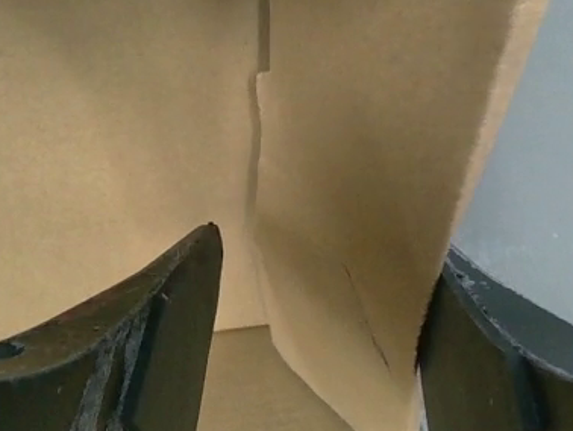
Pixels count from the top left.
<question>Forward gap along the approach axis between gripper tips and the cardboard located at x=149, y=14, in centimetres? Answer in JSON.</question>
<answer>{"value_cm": 6.0}</answer>
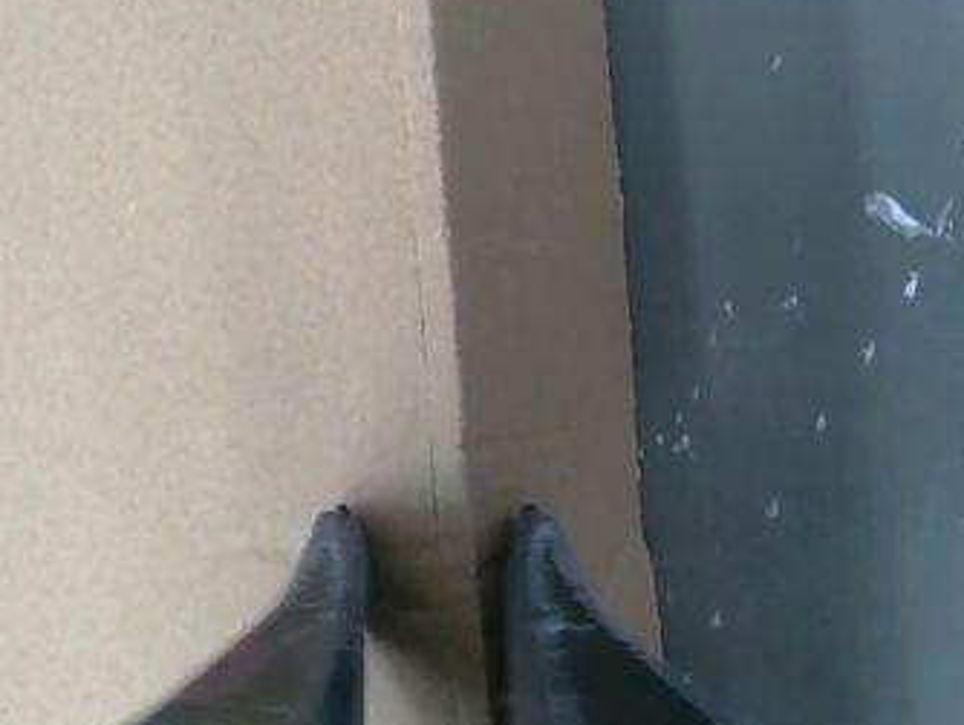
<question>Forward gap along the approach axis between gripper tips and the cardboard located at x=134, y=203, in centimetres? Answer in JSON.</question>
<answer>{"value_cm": 4.0}</answer>
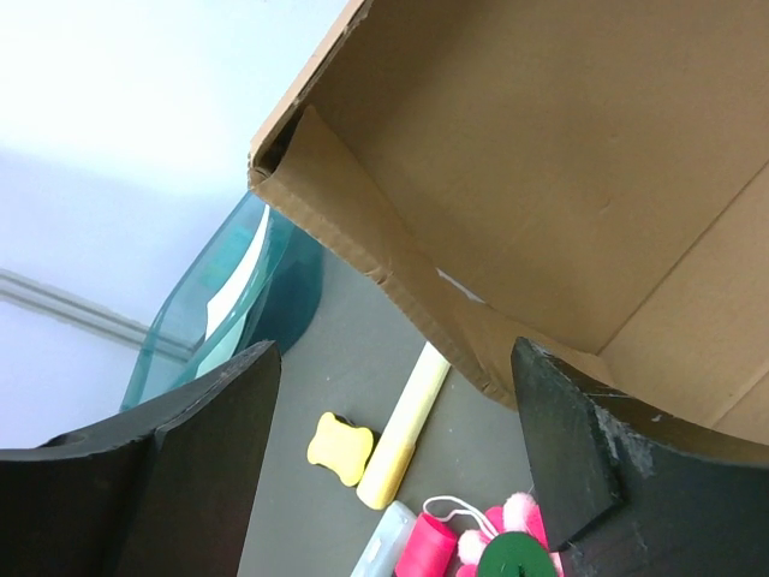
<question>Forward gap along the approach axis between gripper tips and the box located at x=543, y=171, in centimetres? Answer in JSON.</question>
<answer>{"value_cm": 7.6}</answer>
